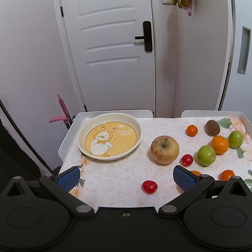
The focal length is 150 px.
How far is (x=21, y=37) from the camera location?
0.596m

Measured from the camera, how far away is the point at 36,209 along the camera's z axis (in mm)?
51

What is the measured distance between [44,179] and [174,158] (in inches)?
11.93

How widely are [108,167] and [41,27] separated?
111.3cm

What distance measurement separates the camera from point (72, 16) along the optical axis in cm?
92.1

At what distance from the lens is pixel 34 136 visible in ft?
2.655

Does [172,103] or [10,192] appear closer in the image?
[10,192]

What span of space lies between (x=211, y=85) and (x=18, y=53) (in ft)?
3.463

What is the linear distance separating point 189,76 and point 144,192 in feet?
2.689

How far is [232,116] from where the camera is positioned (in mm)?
452

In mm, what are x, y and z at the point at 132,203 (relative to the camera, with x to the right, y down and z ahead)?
(15, 170, 285)

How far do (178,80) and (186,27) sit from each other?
50.0 centimetres

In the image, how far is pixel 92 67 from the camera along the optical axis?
4.088ft

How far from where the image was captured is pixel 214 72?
0.500 metres

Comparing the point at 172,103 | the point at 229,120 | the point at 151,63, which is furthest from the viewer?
the point at 172,103

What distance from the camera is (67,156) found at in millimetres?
395

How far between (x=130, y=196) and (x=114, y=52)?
117.1cm

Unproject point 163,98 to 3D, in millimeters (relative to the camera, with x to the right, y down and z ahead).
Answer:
(370, -279, 1400)

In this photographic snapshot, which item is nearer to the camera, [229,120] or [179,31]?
[229,120]

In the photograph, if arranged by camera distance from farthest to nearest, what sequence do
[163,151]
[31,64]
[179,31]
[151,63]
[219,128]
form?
[151,63] > [179,31] > [31,64] > [219,128] > [163,151]

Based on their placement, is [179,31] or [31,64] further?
[179,31]

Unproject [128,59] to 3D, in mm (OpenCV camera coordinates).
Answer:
(22, -583, 1182)

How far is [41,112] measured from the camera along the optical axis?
0.896 meters
